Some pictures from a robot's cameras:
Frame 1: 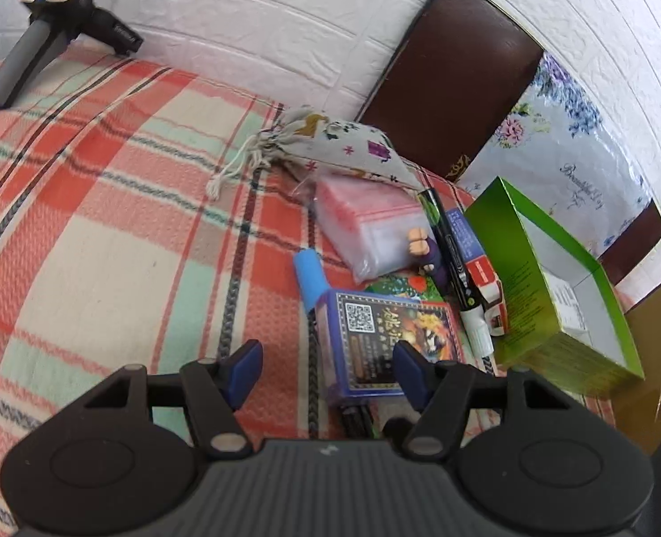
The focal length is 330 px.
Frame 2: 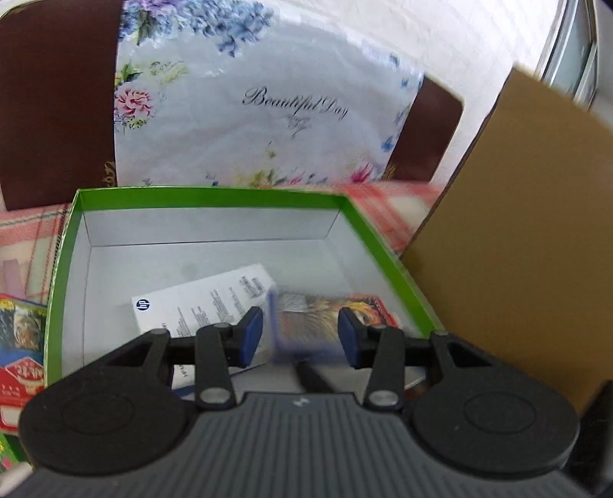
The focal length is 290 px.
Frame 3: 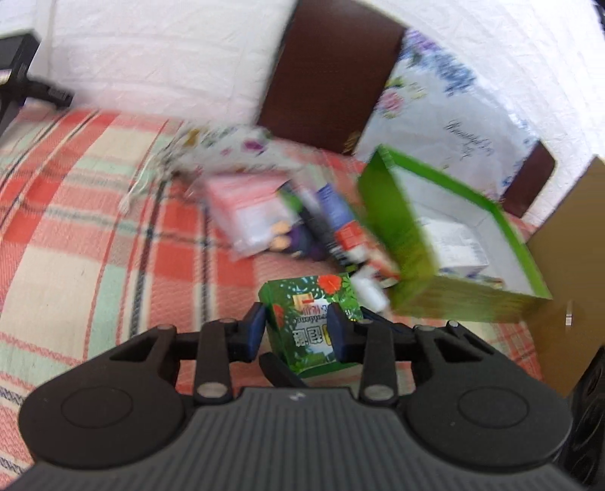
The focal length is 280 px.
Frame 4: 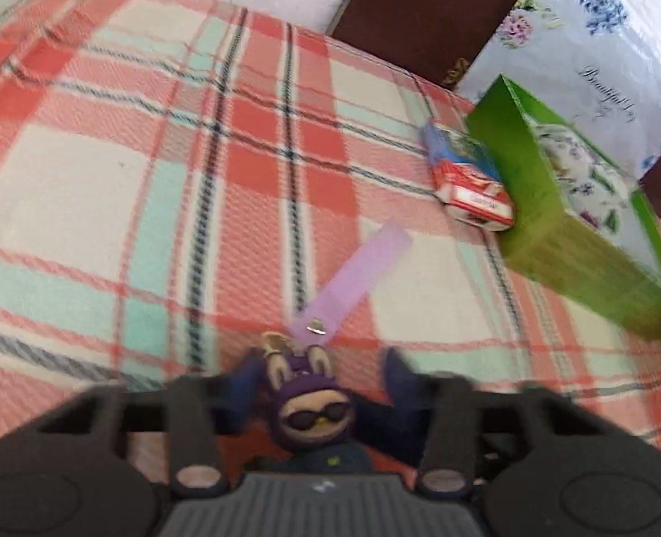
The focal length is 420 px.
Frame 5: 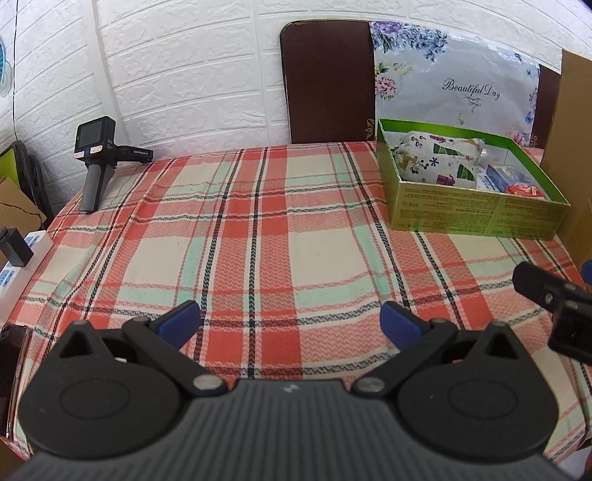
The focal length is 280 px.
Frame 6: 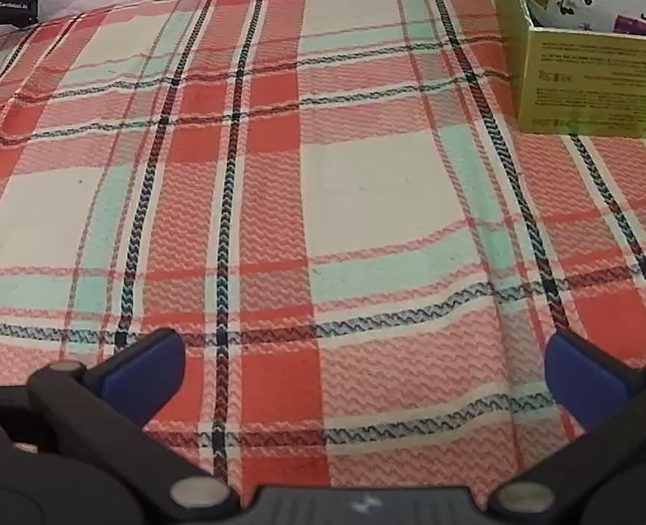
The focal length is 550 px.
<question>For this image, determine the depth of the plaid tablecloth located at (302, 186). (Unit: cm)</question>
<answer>28.9 cm</answer>
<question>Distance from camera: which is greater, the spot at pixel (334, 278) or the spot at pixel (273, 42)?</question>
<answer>the spot at pixel (273, 42)</answer>
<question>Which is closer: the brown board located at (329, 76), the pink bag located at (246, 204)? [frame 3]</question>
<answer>the pink bag</answer>
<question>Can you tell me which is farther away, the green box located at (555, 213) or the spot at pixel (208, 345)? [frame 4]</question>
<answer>the green box located at (555, 213)</answer>
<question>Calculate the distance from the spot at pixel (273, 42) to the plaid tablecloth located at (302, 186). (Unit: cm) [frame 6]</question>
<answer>16.3 cm</answer>
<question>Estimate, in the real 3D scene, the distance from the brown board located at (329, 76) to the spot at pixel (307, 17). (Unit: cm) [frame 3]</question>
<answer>9.7 cm</answer>
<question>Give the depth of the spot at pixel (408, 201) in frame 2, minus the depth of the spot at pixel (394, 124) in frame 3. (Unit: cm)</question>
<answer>10.0 cm</answer>
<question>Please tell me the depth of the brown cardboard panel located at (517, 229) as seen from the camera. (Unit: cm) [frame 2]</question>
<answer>16.3 cm</answer>
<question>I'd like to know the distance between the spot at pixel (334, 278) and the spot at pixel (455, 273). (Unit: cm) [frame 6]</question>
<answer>5.4 cm</answer>
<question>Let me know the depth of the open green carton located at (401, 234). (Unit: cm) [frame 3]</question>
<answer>26.0 cm</answer>
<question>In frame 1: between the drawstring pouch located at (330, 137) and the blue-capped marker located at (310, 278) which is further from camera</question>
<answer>the drawstring pouch</answer>
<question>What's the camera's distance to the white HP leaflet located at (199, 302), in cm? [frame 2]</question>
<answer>19.6 cm</answer>
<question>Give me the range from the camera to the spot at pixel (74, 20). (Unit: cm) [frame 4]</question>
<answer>23.0 cm</answer>
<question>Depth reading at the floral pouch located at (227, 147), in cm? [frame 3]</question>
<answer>24.4 cm</answer>
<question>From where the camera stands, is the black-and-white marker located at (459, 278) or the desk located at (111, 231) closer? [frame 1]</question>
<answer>the desk</answer>
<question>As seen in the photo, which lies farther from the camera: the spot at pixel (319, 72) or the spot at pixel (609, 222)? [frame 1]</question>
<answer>the spot at pixel (609, 222)</answer>
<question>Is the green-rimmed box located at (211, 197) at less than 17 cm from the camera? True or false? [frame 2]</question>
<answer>false</answer>
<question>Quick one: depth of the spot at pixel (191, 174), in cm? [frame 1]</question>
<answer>21.9 cm</answer>
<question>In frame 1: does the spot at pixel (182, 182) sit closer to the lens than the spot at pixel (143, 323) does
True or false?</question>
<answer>false</answer>
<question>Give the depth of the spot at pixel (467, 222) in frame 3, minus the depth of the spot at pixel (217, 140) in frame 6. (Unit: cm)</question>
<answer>11.6 cm</answer>
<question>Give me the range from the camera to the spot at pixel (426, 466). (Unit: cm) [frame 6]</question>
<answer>18.9 cm</answer>
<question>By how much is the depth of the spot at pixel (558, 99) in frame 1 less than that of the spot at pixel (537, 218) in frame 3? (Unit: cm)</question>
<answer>38.1 cm</answer>
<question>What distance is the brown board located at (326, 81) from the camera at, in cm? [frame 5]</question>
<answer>45.5 cm</answer>
